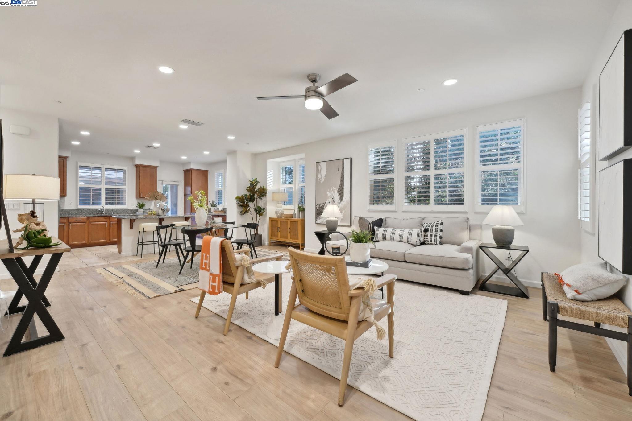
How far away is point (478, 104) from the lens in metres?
4.10

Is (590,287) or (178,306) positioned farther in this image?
(178,306)

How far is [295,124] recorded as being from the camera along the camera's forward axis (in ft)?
16.8

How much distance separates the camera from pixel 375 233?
15.9 feet

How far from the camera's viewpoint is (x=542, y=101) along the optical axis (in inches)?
149

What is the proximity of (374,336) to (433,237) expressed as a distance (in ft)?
7.79

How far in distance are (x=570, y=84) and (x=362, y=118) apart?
2.76 meters

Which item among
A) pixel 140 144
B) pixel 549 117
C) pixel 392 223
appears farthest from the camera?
pixel 140 144

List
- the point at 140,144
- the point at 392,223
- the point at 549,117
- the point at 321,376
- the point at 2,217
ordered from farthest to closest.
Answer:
1. the point at 140,144
2. the point at 392,223
3. the point at 549,117
4. the point at 2,217
5. the point at 321,376

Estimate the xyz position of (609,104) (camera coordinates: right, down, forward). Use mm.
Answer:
(2391, -869, 2223)

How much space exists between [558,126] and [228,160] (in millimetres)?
7134

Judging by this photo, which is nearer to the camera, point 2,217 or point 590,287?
point 590,287

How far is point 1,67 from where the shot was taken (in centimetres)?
294

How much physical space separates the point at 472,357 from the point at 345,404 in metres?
1.13

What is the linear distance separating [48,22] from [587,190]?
5.47 m

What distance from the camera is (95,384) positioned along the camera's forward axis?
1.75 m

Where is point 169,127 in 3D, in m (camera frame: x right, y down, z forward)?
(-2.85, -1.63, 5.32)

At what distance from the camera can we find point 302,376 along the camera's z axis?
1854 millimetres

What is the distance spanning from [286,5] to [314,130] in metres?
3.47

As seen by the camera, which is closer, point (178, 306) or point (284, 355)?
point (284, 355)

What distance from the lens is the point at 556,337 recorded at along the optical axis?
1868mm

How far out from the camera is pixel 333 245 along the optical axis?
4.16 meters

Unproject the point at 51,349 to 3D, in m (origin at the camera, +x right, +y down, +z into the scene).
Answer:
(-2.11, 1.11, 2.17)
